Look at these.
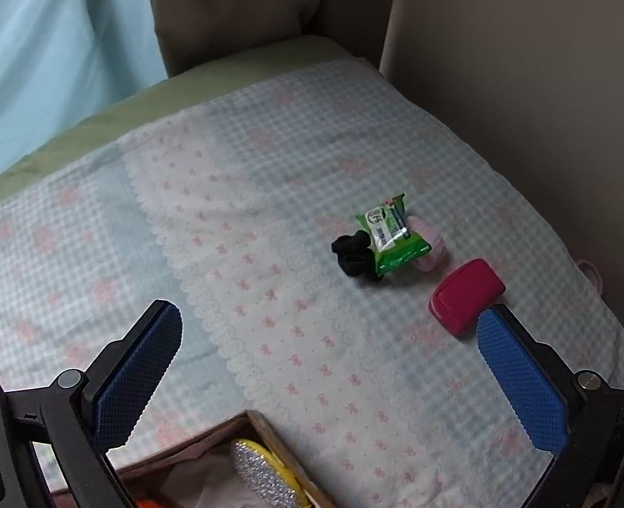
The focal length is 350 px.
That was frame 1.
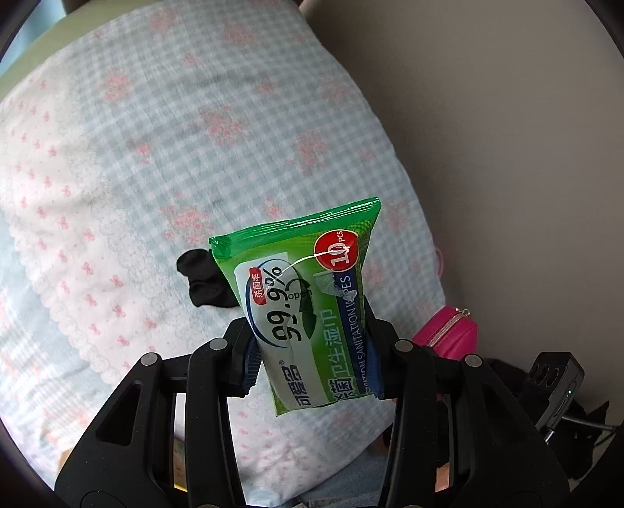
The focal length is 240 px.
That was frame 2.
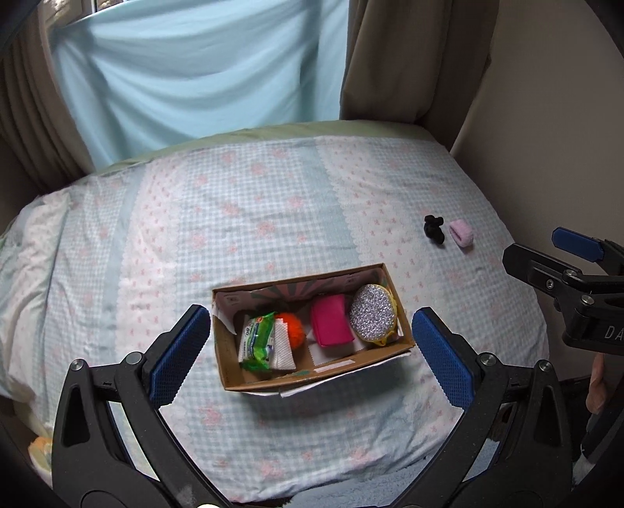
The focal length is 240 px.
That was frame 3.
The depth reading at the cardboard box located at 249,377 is 0.387 metres.
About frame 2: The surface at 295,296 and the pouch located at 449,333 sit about 0.162 metres from each other.
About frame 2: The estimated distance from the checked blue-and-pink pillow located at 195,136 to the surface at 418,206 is 0.343 metres.
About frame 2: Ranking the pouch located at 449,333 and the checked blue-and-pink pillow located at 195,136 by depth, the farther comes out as the checked blue-and-pink pillow.
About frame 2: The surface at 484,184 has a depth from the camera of 0.393 metres.
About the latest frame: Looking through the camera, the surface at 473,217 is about 0.637 metres away.
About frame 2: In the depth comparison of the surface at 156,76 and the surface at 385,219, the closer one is the surface at 156,76.
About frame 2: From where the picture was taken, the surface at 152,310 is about 0.217 metres away.
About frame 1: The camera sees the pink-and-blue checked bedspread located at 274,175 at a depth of 0.547 metres.
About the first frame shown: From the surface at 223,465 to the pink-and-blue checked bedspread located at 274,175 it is 0.429 metres.
